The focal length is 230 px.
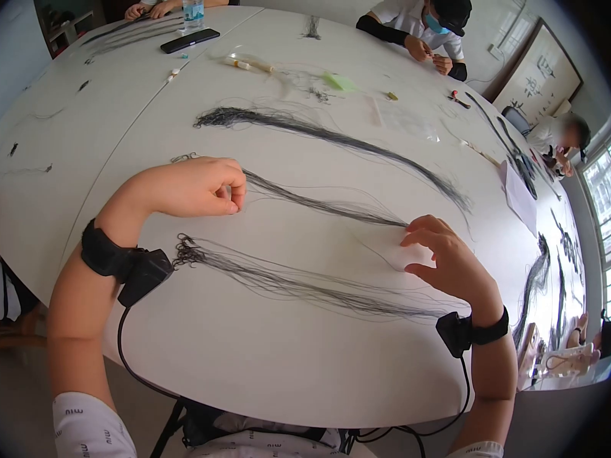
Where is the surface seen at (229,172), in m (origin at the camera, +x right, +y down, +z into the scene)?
(-0.076, -0.057, 0.222)

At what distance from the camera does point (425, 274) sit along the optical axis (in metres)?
0.273

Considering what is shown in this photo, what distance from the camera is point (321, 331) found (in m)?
0.259

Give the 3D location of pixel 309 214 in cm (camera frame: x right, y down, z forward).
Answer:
(0.5, -1.9, 30.3)

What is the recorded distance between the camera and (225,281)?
25.4 cm

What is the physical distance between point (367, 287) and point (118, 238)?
0.282m

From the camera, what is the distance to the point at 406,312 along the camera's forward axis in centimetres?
28.5

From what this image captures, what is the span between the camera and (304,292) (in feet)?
0.882

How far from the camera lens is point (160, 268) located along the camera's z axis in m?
0.181

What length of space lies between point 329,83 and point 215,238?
0.386 meters

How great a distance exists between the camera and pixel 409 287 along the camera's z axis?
29.9 centimetres

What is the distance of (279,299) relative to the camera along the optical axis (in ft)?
0.851

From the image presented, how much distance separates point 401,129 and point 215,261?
1.333ft

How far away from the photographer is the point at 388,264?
0.304 meters

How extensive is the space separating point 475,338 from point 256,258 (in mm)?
310

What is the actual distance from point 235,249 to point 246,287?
4.8 cm

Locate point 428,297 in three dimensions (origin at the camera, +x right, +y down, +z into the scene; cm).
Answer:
(18.4, 9.9, 30.1)

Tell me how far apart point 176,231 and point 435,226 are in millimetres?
329
